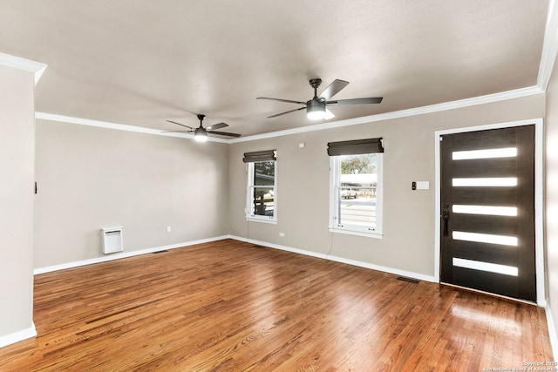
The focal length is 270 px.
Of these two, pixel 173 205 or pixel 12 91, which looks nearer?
pixel 12 91

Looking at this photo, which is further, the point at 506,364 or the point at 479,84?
the point at 479,84

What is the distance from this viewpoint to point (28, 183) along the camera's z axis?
8.63 ft

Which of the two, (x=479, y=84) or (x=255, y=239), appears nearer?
(x=479, y=84)

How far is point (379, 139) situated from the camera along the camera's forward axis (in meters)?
4.58

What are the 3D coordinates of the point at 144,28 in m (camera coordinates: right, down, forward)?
(-1.02, -1.20, 2.07)

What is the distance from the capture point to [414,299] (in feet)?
11.3

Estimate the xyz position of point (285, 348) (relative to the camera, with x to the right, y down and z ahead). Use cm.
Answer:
(6, 144, 243)

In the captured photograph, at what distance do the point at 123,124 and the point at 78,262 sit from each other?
2.66m

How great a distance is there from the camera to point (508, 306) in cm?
327

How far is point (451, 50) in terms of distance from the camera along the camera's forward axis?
94.5 inches

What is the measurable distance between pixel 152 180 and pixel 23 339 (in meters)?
3.65

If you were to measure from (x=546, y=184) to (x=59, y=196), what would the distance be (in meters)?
7.01

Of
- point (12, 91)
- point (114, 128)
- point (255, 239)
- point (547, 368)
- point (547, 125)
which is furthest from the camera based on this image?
point (255, 239)

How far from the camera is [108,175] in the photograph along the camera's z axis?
5.23m

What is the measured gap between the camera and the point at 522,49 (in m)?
2.36

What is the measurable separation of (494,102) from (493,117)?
0.19 metres

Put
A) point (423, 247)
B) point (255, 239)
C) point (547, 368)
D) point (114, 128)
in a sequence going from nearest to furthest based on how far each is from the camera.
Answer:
point (547, 368), point (423, 247), point (114, 128), point (255, 239)

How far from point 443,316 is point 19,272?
14.1ft

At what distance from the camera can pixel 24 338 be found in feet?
8.40

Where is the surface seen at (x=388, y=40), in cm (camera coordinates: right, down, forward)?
(89, -119, 223)

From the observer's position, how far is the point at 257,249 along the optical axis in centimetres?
606

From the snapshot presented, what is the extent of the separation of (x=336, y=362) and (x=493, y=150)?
3335 mm
